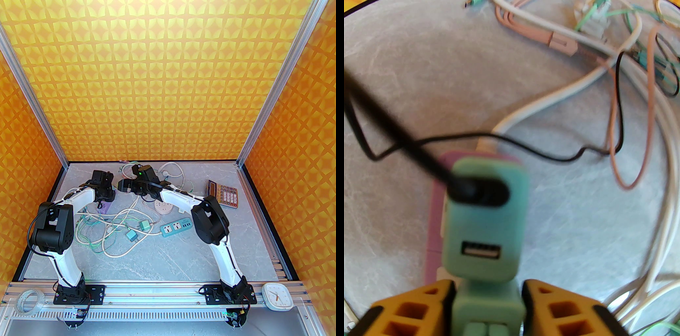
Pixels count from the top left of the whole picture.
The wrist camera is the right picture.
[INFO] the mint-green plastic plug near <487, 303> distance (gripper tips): 31 millimetres
